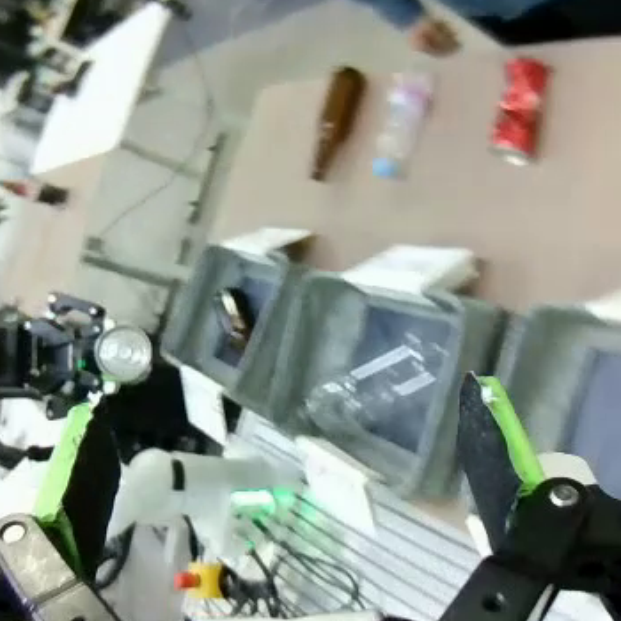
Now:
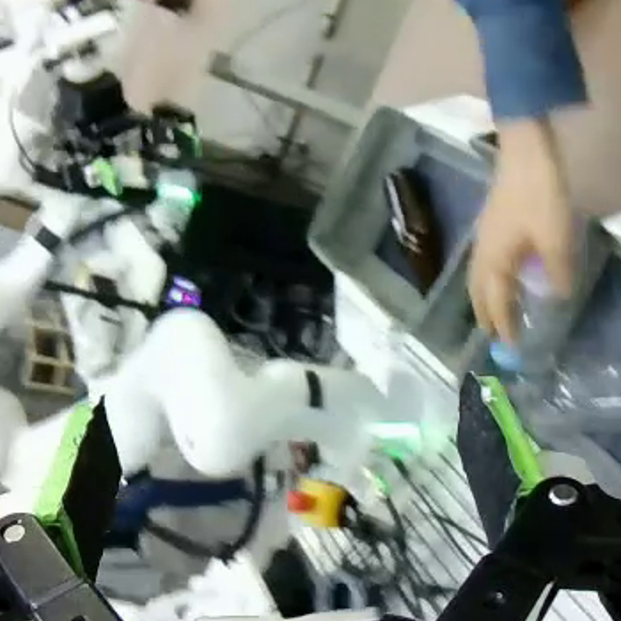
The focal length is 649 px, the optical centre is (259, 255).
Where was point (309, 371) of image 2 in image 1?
[175, 460]
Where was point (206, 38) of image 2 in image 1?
[82, 226]
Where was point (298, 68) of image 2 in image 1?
[170, 251]
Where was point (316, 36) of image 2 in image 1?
[183, 222]
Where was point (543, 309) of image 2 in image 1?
[326, 353]
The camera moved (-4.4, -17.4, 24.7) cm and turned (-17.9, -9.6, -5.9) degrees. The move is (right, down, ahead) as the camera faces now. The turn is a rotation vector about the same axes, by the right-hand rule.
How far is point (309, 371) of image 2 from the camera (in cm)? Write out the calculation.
In image 1: (175, 460)
Lens distortion: too large to triangulate
Estimated depth ≈ 88.2 cm
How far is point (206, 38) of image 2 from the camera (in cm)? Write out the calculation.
In image 1: (82, 226)
Lens distortion: too large to triangulate
Estimated depth ≈ 176.2 cm
